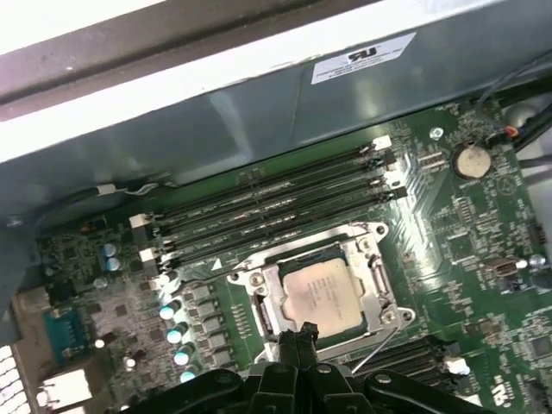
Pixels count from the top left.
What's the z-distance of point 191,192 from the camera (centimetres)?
It's roughly 21.3cm from the lens.

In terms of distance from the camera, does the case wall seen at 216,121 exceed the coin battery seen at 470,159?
nope

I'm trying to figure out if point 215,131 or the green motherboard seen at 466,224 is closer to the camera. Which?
Point 215,131, by the look of it.

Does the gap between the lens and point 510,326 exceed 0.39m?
nope

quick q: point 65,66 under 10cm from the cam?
yep

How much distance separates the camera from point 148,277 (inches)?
Depth: 8.4in.

